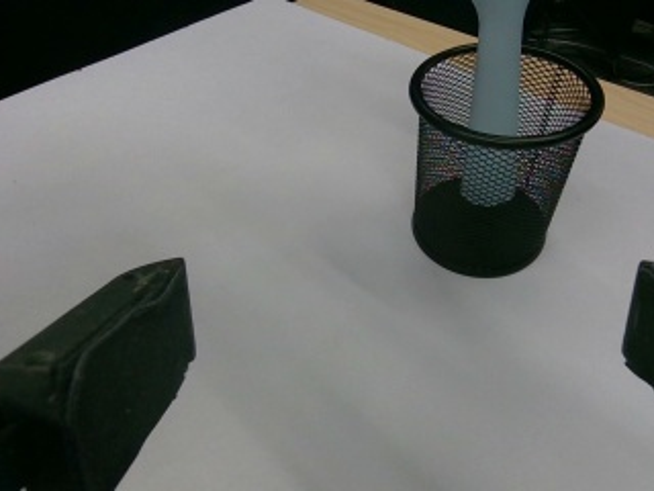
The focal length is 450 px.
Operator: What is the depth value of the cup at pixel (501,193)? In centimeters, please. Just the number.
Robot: 20.7
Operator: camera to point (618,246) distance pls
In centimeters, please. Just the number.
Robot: 25.6
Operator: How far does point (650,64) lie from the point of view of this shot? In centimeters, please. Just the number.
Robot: 151.0
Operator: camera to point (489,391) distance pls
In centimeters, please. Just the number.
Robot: 21.0
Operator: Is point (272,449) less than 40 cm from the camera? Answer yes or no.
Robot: Yes
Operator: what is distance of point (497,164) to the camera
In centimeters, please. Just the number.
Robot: 19.2
